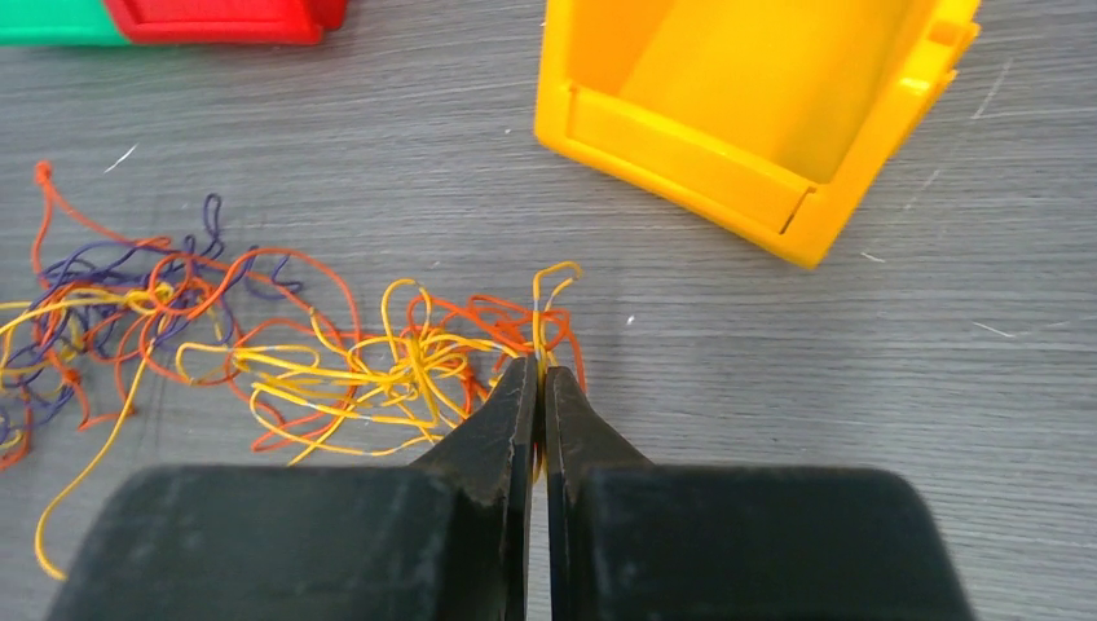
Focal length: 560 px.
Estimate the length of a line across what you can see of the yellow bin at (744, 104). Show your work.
Physical size ≈ 12.8 cm
Edges: (536, 133), (910, 133)
Size in the image = 910 - 536 = 374 px
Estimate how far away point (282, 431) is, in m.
0.260
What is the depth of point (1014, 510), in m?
0.188
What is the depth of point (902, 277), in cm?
21.1
